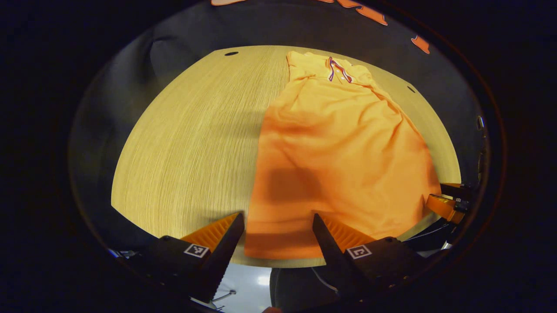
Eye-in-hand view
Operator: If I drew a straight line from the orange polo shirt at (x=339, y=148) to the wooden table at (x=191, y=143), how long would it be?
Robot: Approximately 207 mm.
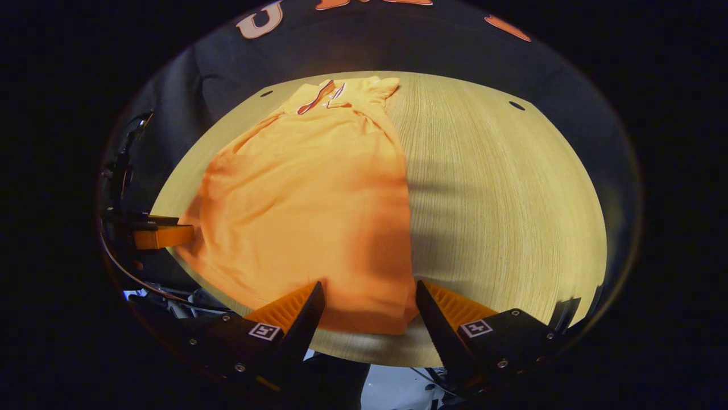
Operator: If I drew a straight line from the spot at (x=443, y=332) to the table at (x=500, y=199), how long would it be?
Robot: Approximately 161 mm.
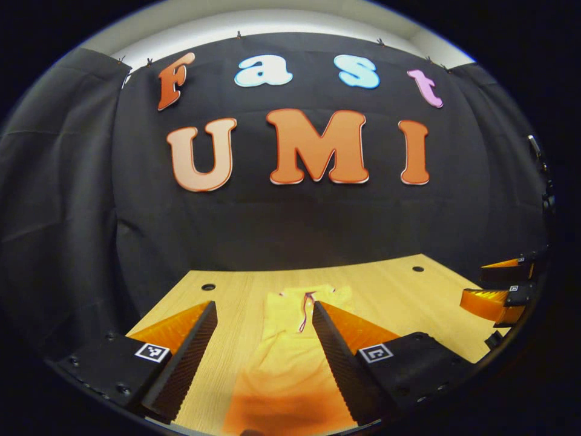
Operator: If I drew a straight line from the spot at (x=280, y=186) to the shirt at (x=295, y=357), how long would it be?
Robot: Approximately 607 mm.
